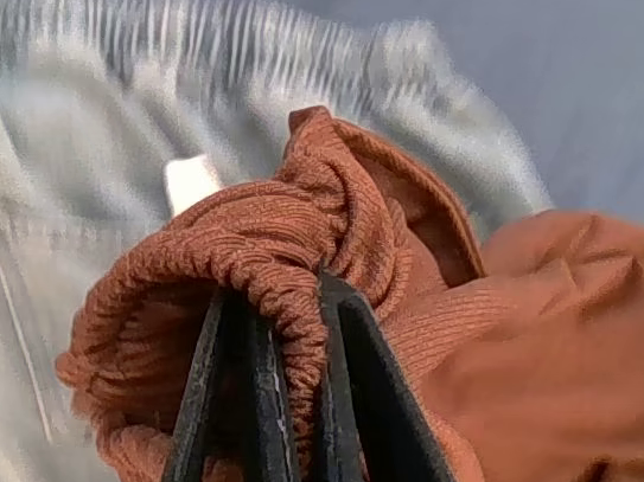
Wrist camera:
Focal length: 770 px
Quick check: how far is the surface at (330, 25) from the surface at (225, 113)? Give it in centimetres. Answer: 10.8 cm
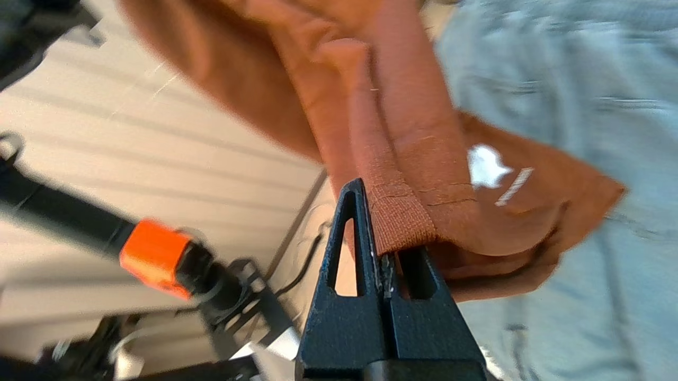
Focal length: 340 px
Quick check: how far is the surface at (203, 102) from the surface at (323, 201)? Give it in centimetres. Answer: 79.0 cm
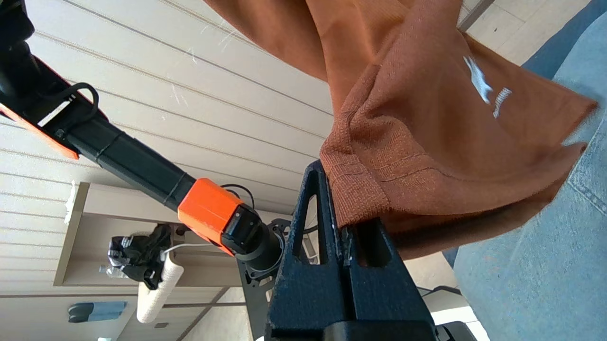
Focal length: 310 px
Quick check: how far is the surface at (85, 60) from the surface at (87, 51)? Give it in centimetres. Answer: 3.5 cm
